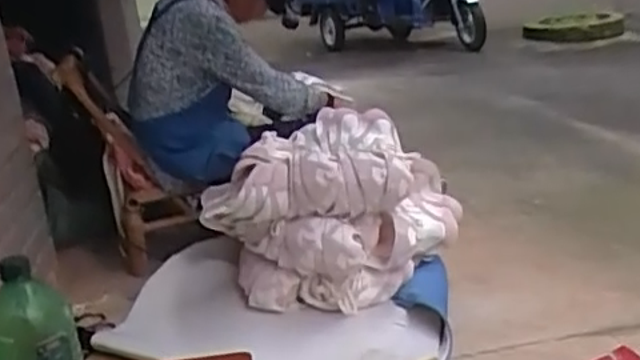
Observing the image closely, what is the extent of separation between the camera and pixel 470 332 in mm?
1608

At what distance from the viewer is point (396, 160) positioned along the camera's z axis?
1671 mm

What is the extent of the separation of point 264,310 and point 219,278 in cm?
21.7

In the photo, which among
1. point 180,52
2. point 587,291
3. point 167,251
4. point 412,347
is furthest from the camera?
point 167,251

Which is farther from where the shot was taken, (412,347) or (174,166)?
(174,166)

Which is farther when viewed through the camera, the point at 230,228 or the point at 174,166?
the point at 174,166

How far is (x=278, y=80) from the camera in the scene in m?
1.841

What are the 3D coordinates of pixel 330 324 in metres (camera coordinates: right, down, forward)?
(0.022, 0.316, 1.670)

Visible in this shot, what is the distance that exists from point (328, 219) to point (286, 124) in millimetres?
382

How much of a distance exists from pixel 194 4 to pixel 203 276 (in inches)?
25.88

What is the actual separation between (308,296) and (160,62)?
65.6cm

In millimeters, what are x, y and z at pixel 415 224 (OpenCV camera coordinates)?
(212, 99, 1680)

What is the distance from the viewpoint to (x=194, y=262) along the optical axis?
6.391 ft

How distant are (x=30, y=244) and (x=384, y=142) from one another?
0.838 metres

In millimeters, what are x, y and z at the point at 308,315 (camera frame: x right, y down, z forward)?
(-25, 304, 1716)

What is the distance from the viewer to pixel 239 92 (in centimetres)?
194.6

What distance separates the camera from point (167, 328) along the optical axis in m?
1.731

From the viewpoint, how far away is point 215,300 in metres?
1.810

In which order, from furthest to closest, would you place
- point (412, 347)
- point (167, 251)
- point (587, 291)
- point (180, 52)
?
point (167, 251), point (180, 52), point (587, 291), point (412, 347)

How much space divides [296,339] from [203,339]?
0.703 ft

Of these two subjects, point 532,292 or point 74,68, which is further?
point 74,68

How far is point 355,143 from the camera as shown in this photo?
5.611 ft

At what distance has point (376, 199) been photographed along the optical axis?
164.9 centimetres
